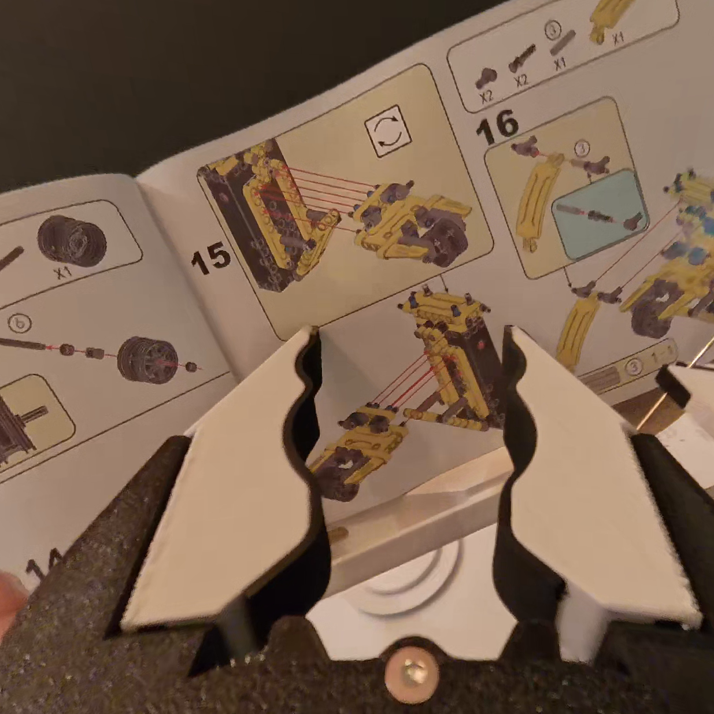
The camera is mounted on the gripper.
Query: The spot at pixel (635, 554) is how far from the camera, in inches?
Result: The camera is 2.5 inches from the spot at pixel (635, 554).
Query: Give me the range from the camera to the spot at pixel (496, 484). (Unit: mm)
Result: Roughly 144 millimeters from the viewpoint.
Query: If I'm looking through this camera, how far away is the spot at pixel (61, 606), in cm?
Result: 6.6 centimeters.
